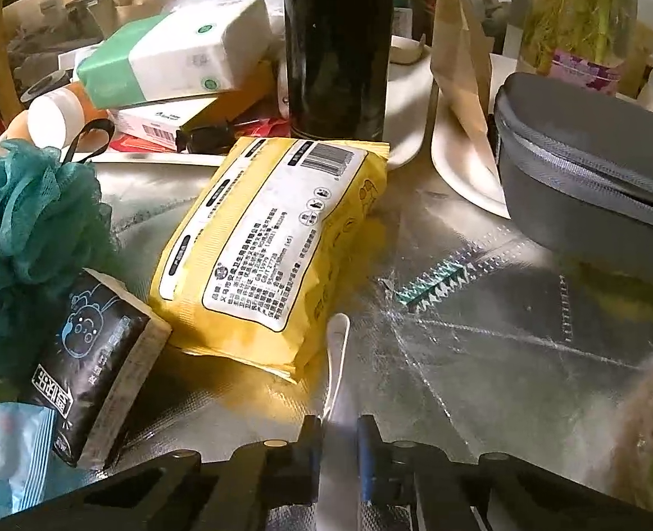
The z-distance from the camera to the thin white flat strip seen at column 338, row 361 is 18.0 cm.
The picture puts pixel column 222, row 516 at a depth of 5.9 cm.
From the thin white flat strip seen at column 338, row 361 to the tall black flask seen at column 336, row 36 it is 17.8 cm.
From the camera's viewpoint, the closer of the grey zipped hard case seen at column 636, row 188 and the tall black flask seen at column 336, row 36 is the grey zipped hard case.
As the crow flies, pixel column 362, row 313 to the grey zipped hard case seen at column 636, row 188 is 14.5 cm.
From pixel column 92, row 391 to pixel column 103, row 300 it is 3.7 cm.
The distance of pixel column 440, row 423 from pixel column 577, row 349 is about 8.6 cm.
